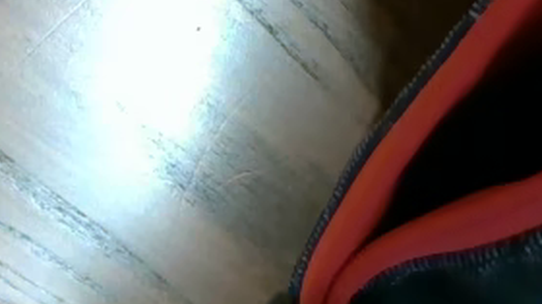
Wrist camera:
Query: How far does the camera sit from the point at column 99, row 293? Use a full sentence.
Result: The depth at the point at column 99, row 293 is 17.9 centimeters.
Query: How far does the camera sit from the point at column 18, row 86? Use a full sentence.
Result: The depth at the point at column 18, row 86 is 14.7 centimeters.
Query: How far does the camera sit from the point at column 215, row 186? Use a full sentence.
Result: The depth at the point at column 215, row 186 is 15.5 centimeters.
Query: How far does the camera sit from the point at column 150, row 4? Use a full sentence.
Result: The depth at the point at column 150, row 4 is 13.2 centimeters.
Query: How far does the camera sit from the point at column 51, row 196? Use a full sentence.
Result: The depth at the point at column 51, row 196 is 16.3 centimeters.
Query: How far does the camera sit from the point at column 37, row 121? Use a full sentence.
Result: The depth at the point at column 37, row 121 is 15.1 centimeters.
Query: From where this photo was taken, how far away is the point at column 297, row 167? Use a full sentence.
Result: Relative to the camera, the point at column 297, row 167 sits at a depth of 14.9 centimeters.
